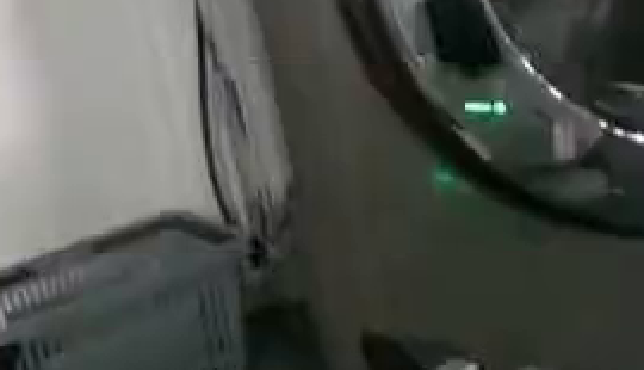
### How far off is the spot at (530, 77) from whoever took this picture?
58.7 centimeters

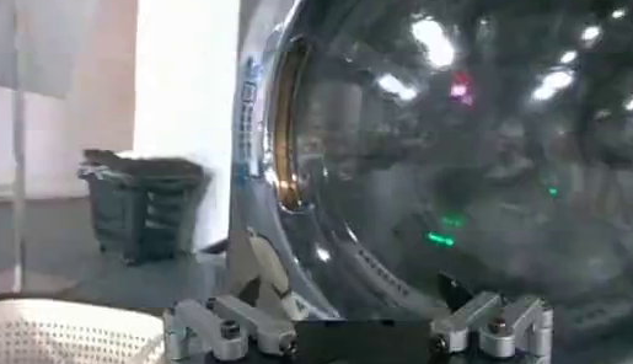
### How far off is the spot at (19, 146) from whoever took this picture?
132.3 centimeters

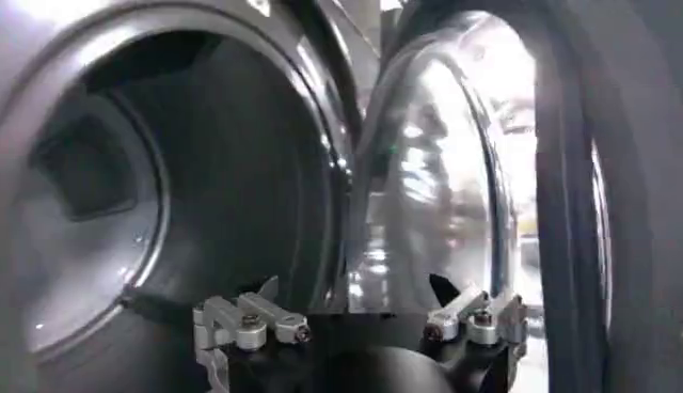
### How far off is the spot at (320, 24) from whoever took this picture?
43.9 centimeters

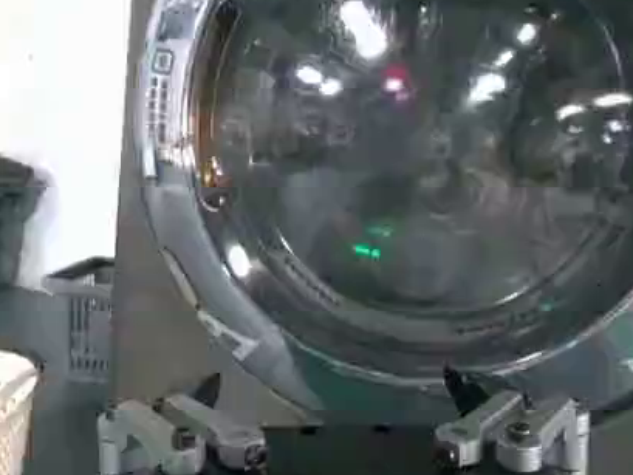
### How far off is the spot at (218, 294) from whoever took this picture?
49.1 centimeters

